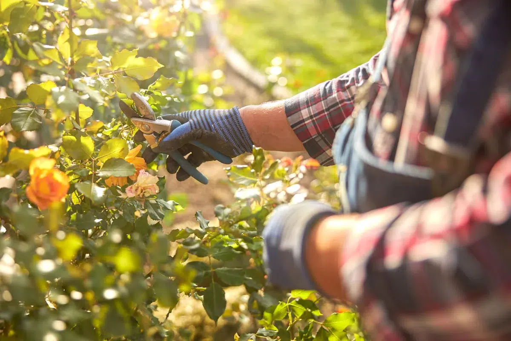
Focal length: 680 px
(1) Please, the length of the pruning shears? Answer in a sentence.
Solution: It measures roughly 195 millimeters.
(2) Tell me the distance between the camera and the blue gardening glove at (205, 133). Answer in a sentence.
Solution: It's about 1112 millimeters away.
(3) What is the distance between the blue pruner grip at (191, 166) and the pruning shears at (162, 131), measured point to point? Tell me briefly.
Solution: approx 83 millimeters
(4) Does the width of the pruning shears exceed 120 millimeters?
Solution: No
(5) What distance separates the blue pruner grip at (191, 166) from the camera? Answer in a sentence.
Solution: The blue pruner grip at (191, 166) sits about 1131 millimeters away.
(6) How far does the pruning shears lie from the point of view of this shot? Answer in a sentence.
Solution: It's 1086 millimeters away.
